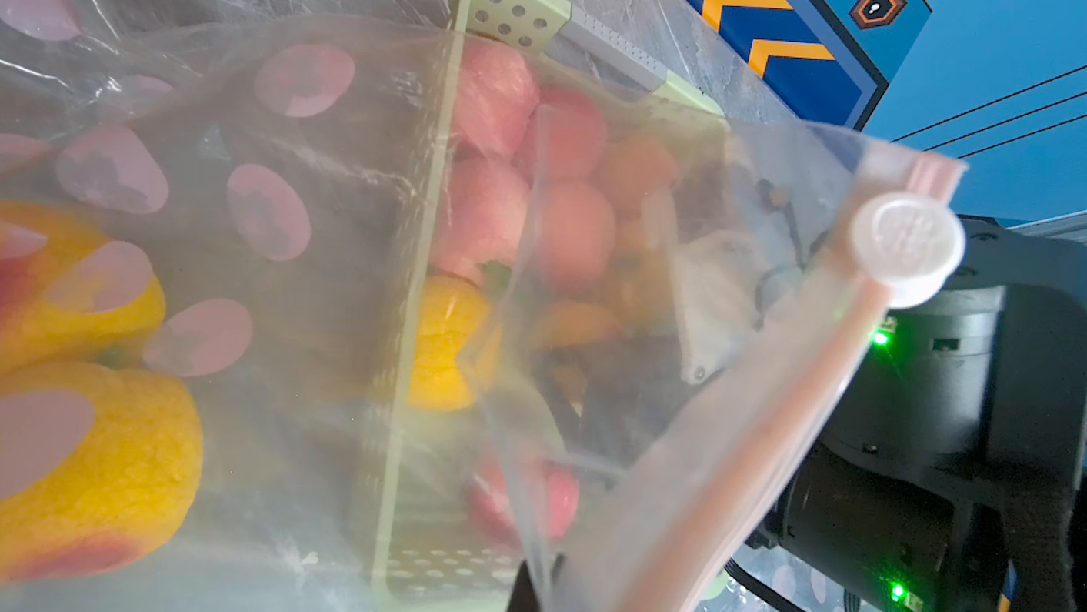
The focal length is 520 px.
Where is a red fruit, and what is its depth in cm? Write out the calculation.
Location: (498, 96)
Edges: (485, 153), (507, 46)
Span in pixels = sqrt((507 - 485)**2 + (153 - 46)**2) = 109 px
True span ~ 6.1 cm
Depth = focal length * true span / span in pixels = 520 * 6.1 / 109 = 29.1 cm
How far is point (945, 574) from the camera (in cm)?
15.4
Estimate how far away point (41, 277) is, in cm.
19.8
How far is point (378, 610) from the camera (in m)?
0.244
